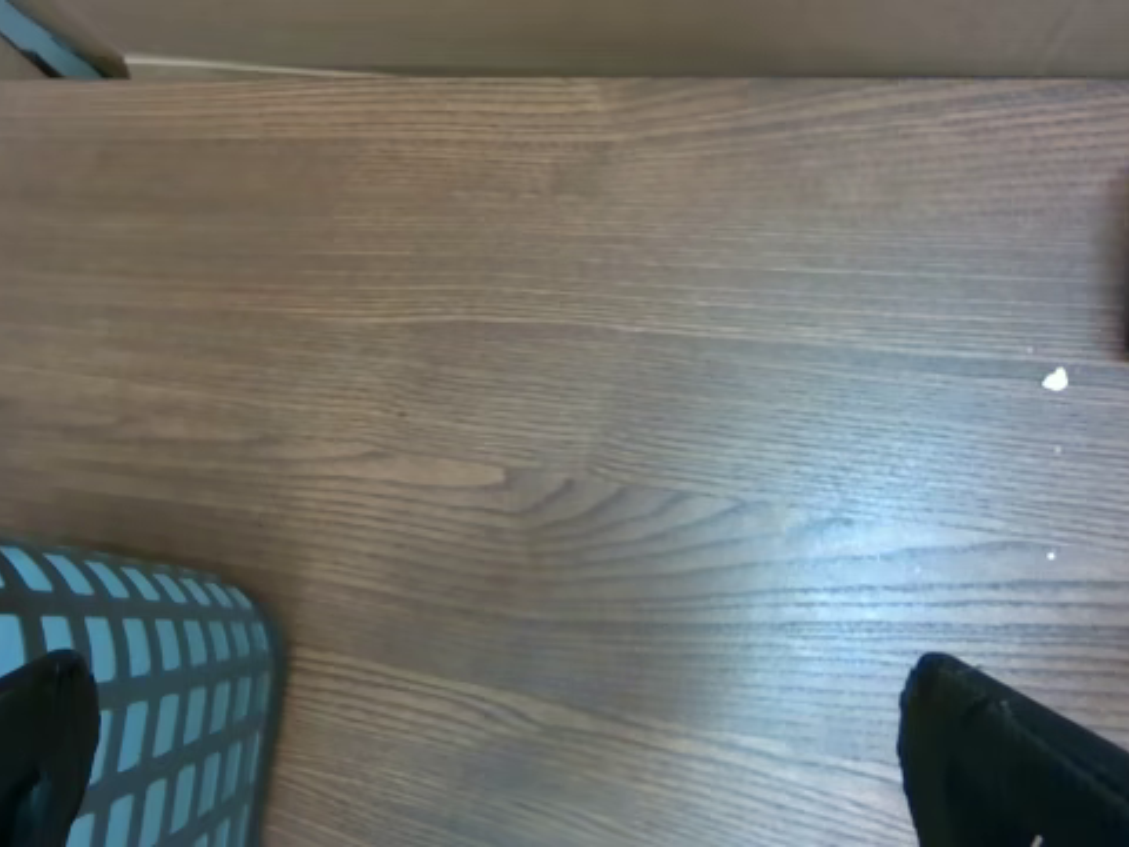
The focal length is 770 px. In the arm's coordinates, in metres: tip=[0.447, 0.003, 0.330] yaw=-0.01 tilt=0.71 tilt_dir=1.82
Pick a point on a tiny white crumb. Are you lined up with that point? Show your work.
Tiny white crumb: pixel (1057, 375)
Spot straight below the gripper: (617, 623)
Offset right in the image ≈ 0.228 m
Offset up in the image ≈ 0.127 m
Image right, in the arm's axes = (cos(yaw), sin(yaw)) = (cos(-0.01), sin(-0.01)) = (1.000, -0.010)
Image up, in the arm's axes = (-sin(yaw), cos(yaw)) = (0.010, 1.000)
Move = offset right · image right + offset up · image up = 0.228 · (1.000, -0.010) + 0.127 · (0.010, 1.000) = (0.229, 0.125) m
Target = tip + move = (0.447, 0.003) + (0.229, 0.125) = (0.676, 0.128) m
Distance to move = √(0.229² + 0.125²) = 0.261 m
Lined up (within 0.02 m)? 0.261 ≥ 0.02, so no
